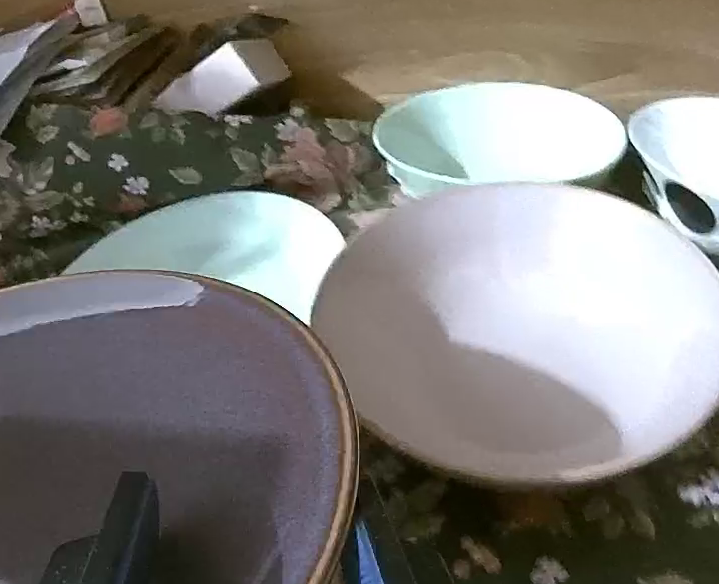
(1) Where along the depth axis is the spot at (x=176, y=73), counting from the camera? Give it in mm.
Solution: 351 mm
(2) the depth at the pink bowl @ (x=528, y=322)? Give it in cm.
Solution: 26.4 cm
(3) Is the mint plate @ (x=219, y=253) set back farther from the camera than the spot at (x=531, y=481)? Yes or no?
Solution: yes
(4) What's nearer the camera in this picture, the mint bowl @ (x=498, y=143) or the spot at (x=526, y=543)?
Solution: the spot at (x=526, y=543)
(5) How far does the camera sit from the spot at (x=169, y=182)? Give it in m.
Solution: 0.356 m
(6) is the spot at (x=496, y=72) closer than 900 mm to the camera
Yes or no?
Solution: yes
